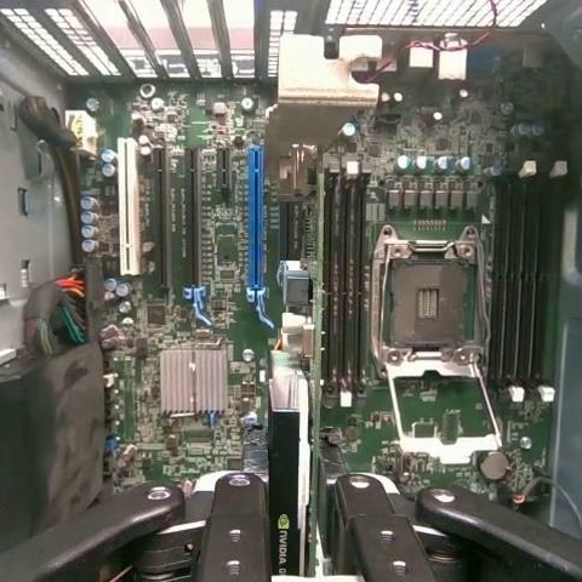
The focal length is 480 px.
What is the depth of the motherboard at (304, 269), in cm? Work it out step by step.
Physical size ≈ 30.4 cm
Opposite edges: (101, 264), (555, 276)
Size in pixels = sqrt((555 - 101)^2 + (276 - 264)^2) = 454 px
Depth = focal length * physical size / size in pixels = 480 * 30.4 / 454 = 32.1 cm
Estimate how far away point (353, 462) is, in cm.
33.2
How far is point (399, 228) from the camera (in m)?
0.32
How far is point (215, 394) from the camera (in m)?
0.32
